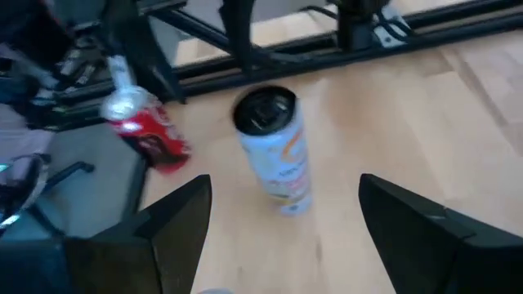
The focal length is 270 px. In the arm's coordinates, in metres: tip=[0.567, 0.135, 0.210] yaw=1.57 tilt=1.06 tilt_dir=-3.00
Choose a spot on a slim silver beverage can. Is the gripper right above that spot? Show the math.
Slim silver beverage can: at (267, 117)
Where the gripper would land: (322, 293)
Gap right in the image ≈ -0.018 m
Gap up in the image ≈ 0.096 m
Image right, in the arm's axes = (cos(yaw), sin(yaw)) = (cos(1.57), sin(1.57)) = (0.001, 1.000)
Image up, in the arm's axes = (-sin(yaw), cos(yaw)) = (-1.000, 0.001)
Move = gap right × image right + gap up × image up = -0.018 × (0.001, 1.000) + 0.096 × (-1.000, 0.001) = (-0.096, -0.018) m
Target = tip + move = (0.567, 0.135) + (-0.096, -0.018) = (0.471, 0.117) m
Distance to move = √((-0.096)² + (-0.018)²) = 0.098 m
Lined up (within 0.02 m)? 0.098 ≥ 0.02, so no
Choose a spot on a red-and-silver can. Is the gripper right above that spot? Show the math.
Red-and-silver can: at (133, 111)
Where the gripper would land: (322, 293)
Gap right in the image ≈ -0.177 m
Gap up in the image ≈ 0.166 m
Image right, in the arm's axes = (cos(yaw), sin(yaw)) = (cos(1.57), sin(1.57)) = (0.001, 1.000)
Image up, in the arm's axes = (-sin(yaw), cos(yaw)) = (-1.000, 0.001)
Move = gap right × image right + gap up × image up = -0.177 × (0.001, 1.000) + 0.166 × (-1.000, 0.001) = (-0.166, -0.177) m
Target = tip + move = (0.567, 0.135) + (-0.166, -0.177) = (0.401, -0.042) m
Distance to move = √((-0.166)² + (-0.177)²) = 0.243 m
Lined up (within 0.02 m)? 0.243 ≥ 0.02, so no
